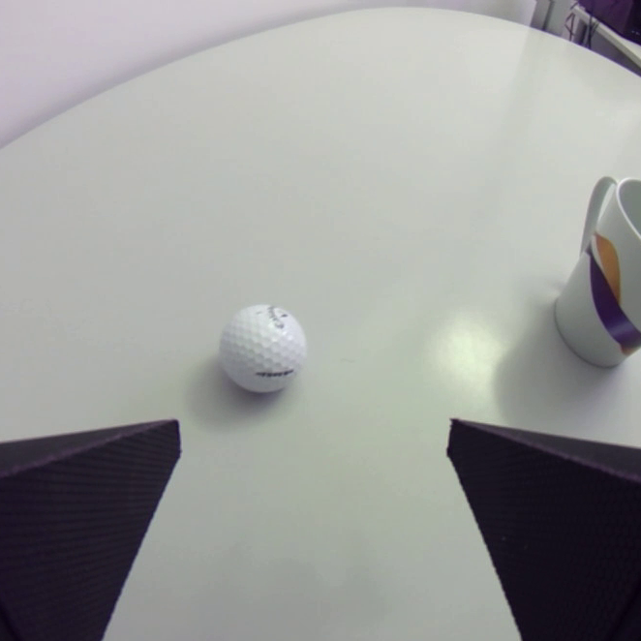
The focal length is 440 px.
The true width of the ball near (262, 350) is 4.2 cm.
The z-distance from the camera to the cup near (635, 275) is 18.0 cm.
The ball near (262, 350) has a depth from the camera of 19.9 cm.
